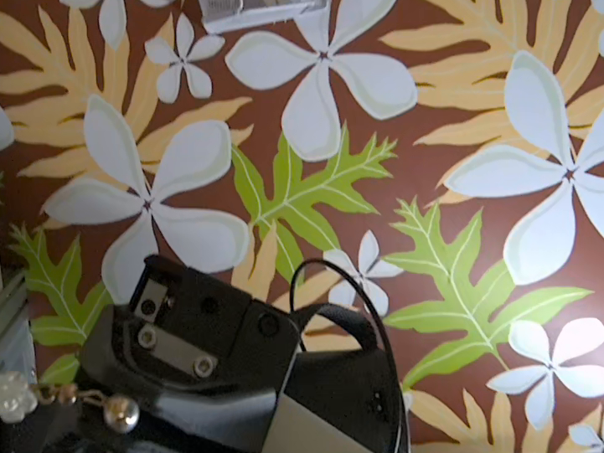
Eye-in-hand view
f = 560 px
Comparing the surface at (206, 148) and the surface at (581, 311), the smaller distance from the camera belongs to the surface at (206, 148).
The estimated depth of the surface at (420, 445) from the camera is 84.5 cm.
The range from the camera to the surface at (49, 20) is 63.7 cm.
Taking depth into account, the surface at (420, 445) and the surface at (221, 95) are 51.7 cm apart.
